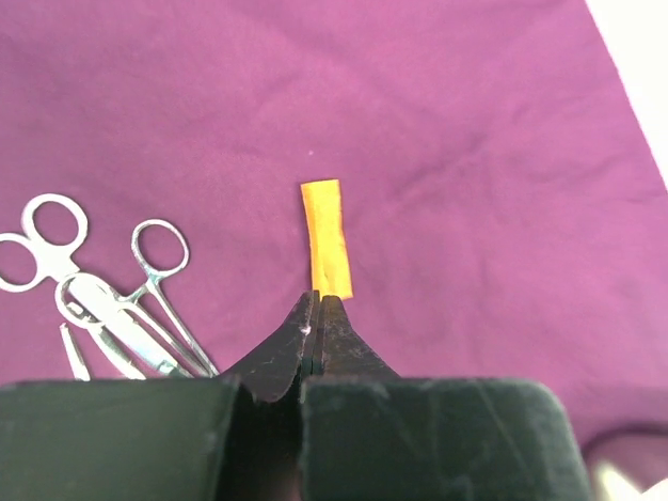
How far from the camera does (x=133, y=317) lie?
0.205 meters

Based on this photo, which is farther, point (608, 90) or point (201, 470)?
point (608, 90)

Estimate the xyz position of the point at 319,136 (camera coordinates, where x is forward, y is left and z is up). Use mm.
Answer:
(198, 7, 54)

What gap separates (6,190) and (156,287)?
78mm

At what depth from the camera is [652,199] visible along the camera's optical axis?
222 mm

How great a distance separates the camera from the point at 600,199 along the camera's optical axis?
0.219m

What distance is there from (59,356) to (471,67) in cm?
24.6

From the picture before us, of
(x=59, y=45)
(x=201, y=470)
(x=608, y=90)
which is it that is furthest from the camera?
(x=608, y=90)

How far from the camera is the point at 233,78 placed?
190mm

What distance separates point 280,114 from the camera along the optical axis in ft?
0.639

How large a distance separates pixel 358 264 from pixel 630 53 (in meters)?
0.172

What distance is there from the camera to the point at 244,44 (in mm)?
187

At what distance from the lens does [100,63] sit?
18.3cm

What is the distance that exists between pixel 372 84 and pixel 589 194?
129 millimetres

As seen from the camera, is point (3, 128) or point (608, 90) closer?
point (3, 128)

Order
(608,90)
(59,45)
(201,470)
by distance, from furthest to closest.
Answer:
(608,90) → (59,45) → (201,470)

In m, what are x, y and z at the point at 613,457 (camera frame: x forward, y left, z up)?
(0.233, -0.159, -0.118)

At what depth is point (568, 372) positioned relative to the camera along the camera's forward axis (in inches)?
9.37

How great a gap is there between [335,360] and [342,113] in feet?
0.465

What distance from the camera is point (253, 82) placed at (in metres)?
0.191

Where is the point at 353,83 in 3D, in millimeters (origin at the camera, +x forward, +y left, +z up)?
(195, -9, 78)

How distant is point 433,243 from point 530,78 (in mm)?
93
